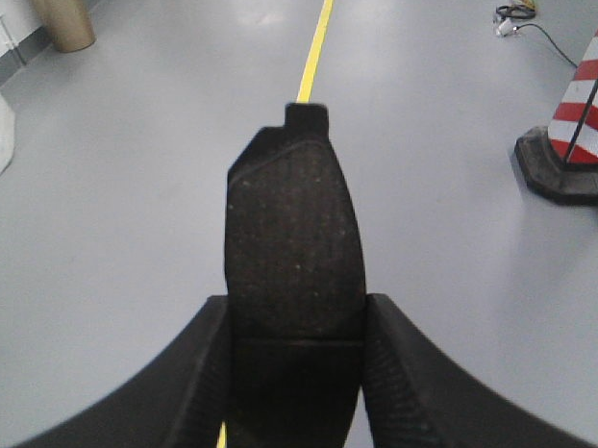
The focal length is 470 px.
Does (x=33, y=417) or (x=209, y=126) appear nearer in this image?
(x=33, y=417)

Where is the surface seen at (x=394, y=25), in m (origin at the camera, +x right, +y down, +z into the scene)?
(0.536, -1.116, 2.648)

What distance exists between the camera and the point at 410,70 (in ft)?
7.442

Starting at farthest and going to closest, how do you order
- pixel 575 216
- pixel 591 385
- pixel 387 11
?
pixel 387 11 > pixel 575 216 > pixel 591 385

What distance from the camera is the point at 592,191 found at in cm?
149.8

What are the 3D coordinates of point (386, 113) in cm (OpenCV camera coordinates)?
(37.5, -47.1, 201.7)

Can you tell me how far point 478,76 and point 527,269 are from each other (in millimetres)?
1141

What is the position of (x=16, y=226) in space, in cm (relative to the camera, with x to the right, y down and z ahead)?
(-101.2, 0.8, 171.2)

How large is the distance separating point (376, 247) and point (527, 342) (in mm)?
484

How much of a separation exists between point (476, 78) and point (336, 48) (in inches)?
29.65

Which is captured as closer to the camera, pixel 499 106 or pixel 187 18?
pixel 499 106

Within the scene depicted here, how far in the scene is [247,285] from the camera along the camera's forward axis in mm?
118

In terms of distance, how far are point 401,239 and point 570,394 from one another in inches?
23.53

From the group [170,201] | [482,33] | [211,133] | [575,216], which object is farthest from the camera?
[482,33]

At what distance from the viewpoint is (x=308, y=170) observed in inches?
4.65

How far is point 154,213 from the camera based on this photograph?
5.521 ft

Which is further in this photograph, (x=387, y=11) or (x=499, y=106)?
(x=387, y=11)

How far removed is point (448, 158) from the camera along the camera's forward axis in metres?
1.765

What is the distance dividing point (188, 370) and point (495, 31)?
2797 millimetres

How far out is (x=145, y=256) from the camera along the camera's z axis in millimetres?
1536

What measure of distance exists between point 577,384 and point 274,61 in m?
1.980

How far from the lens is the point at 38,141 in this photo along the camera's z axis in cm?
212.1

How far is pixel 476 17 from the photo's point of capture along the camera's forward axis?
2616 mm
